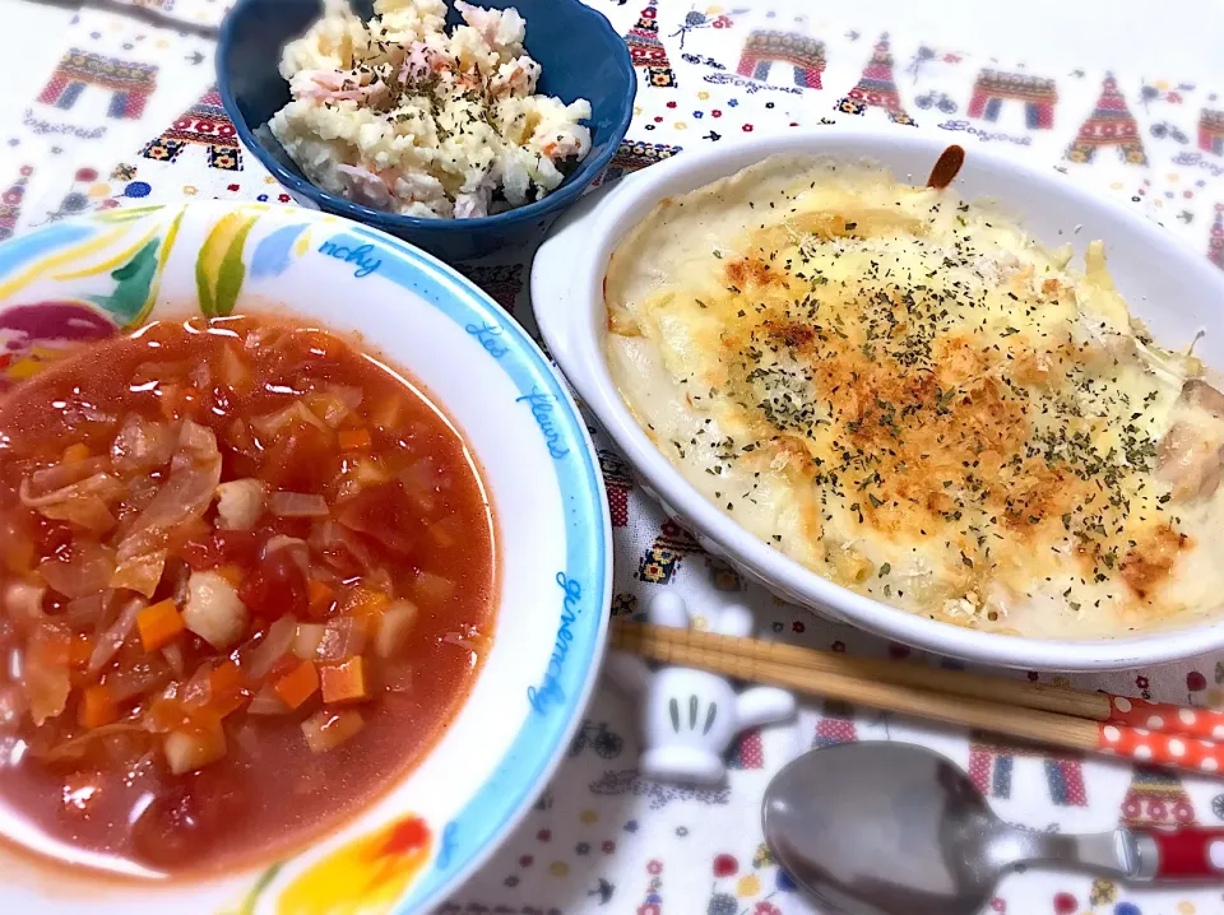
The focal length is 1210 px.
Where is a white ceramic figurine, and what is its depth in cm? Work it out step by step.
Pixel: (694, 701)
Edge pixels: (678, 594), (699, 783)
Size in pixels = √((699 − 678)² + (783 − 594)²) = 190 px
True size ≈ 5.0 cm
Depth = focal length × true size / size in pixels = 1210 × 5.0 / 190 = 31.8 cm
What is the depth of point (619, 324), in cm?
36.2
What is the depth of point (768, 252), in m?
0.387
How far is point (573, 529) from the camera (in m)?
0.295
